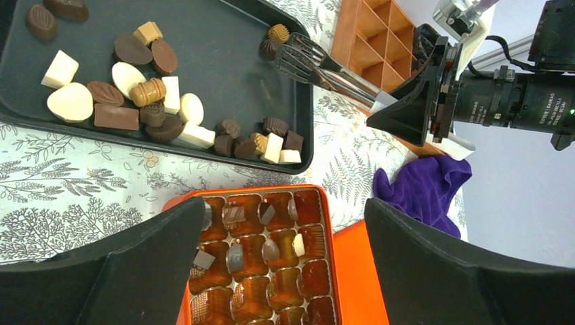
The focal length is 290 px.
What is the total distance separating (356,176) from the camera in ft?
1.63

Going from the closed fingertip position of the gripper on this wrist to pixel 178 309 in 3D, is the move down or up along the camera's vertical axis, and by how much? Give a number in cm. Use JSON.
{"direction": "down", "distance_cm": 3.9}

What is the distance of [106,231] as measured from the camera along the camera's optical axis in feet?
0.86

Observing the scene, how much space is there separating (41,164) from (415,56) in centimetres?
64.2

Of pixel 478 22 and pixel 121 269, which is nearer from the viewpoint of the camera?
pixel 121 269

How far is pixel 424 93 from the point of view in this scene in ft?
1.01

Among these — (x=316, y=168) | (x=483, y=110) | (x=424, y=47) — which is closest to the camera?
(x=483, y=110)

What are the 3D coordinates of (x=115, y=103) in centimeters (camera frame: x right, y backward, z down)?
(-16.2, -27.1, -5.8)

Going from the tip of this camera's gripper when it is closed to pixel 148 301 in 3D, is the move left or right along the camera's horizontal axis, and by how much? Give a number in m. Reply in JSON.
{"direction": "left", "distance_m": 0.042}

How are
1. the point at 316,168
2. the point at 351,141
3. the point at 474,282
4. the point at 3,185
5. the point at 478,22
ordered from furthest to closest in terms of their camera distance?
1. the point at 351,141
2. the point at 316,168
3. the point at 478,22
4. the point at 3,185
5. the point at 474,282

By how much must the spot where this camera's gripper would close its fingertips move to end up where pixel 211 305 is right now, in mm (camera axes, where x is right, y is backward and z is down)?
(-73, -132, 117)

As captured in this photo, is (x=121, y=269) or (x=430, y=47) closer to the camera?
(x=121, y=269)

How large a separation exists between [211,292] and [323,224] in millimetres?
149

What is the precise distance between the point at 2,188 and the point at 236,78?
25.5 cm

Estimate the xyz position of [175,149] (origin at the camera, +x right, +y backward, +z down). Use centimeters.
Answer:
(-11.2, -28.8, -1.6)

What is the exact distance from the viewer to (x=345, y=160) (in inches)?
19.21

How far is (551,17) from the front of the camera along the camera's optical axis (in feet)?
0.86

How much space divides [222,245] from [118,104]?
16.9 cm

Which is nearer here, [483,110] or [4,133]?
[4,133]

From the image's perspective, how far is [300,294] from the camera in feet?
1.09

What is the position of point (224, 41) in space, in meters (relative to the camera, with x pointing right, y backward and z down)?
(-0.083, -0.377, -0.161)

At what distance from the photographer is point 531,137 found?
725 mm

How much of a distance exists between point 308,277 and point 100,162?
24.9 centimetres

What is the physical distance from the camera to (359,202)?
19.33 inches

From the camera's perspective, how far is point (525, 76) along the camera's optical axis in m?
0.29

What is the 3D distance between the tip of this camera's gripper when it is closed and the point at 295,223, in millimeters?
209

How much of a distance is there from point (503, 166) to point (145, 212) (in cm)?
85.3
